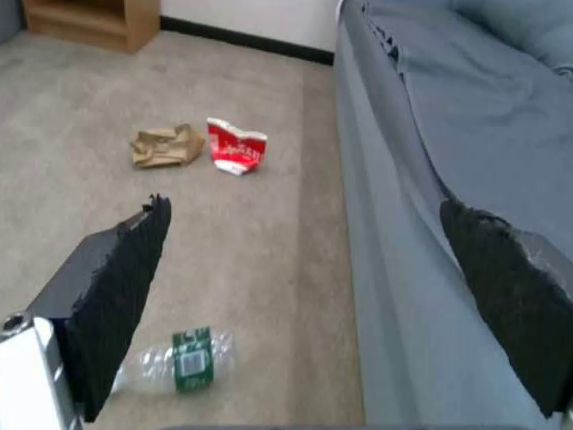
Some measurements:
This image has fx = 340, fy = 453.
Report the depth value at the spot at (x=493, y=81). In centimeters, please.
roughly 61.4cm
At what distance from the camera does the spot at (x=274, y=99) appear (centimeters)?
roughly 123.4cm
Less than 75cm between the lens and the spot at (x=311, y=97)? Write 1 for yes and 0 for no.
0
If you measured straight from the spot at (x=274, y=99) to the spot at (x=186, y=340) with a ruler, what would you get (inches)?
roughly 35.0in
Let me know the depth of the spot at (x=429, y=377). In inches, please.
roughly 11.1in
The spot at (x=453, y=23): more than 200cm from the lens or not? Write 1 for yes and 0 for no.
0
